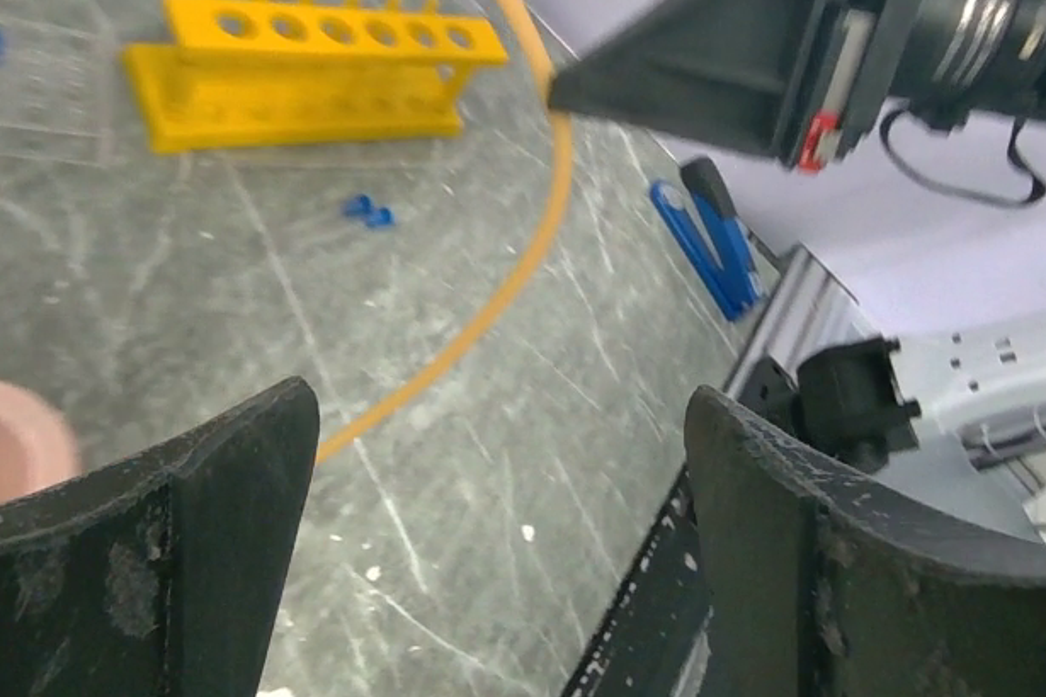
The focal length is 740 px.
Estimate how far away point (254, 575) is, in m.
0.12
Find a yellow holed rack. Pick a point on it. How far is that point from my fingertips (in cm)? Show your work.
Where the fingertips would meet: pixel (498, 396), depth ≈ 14.9 cm
Yellow holed rack: pixel (298, 72), depth ≈ 48.1 cm
Forward = object depth − fingertip depth = 48.1 − 14.9 = 33.2 cm
Right of the fingertips ≈ -14.5 cm
Down from the fingertips ≈ -17.4 cm
Straight-line distance = √(forward² + right² + down²) = √(33.2² + (-14.5)² + (-17.4)²) = 40.2 cm
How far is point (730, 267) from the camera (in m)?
0.67
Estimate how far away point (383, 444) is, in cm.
44.8
